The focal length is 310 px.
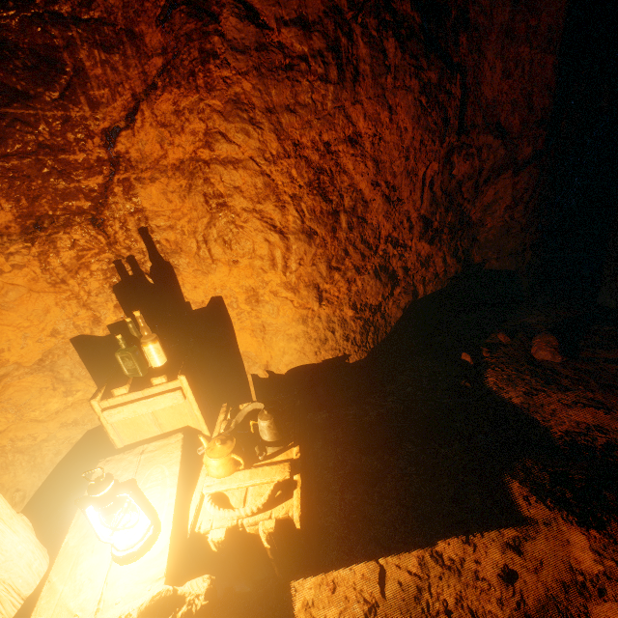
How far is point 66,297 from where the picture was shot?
2588mm

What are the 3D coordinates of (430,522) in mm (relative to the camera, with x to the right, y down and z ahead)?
(718, 1267, 1830)

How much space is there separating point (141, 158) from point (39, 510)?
3.04 meters

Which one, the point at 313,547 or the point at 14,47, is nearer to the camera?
the point at 313,547

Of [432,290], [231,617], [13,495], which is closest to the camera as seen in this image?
[231,617]

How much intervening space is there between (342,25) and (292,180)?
1089 mm

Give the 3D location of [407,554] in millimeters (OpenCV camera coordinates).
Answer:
(550, 1380, 1735)

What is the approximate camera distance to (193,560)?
1.70 meters

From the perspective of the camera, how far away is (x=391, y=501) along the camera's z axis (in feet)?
6.67

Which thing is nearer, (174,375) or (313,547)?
(313,547)

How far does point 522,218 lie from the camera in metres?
3.66

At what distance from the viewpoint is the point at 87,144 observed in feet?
7.70

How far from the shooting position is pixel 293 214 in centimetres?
263

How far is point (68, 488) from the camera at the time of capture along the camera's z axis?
282 centimetres

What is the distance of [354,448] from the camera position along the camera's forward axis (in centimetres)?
253

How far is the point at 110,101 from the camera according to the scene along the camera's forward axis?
7.52ft

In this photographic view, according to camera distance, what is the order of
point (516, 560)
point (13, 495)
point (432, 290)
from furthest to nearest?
point (432, 290)
point (13, 495)
point (516, 560)

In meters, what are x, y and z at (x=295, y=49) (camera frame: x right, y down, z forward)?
(-0.09, -1.86, 2.22)

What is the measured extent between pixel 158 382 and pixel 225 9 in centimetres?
262

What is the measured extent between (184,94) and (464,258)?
3364mm

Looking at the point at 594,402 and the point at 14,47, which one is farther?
the point at 594,402

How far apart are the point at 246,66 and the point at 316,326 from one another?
209cm

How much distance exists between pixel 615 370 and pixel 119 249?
4.61m
